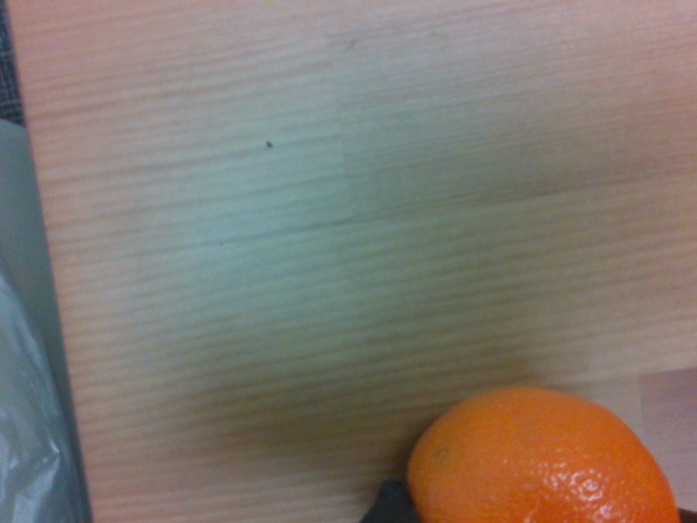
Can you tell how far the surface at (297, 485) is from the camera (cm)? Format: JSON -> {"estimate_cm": 14.5}
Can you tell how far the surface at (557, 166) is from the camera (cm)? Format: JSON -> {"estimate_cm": 14.7}
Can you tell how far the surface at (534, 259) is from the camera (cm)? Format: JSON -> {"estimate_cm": 14.4}
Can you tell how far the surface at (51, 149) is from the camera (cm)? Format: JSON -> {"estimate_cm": 14.0}
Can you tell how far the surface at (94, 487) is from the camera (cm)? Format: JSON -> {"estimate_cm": 14.4}
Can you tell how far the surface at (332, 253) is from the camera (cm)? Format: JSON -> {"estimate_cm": 14.5}
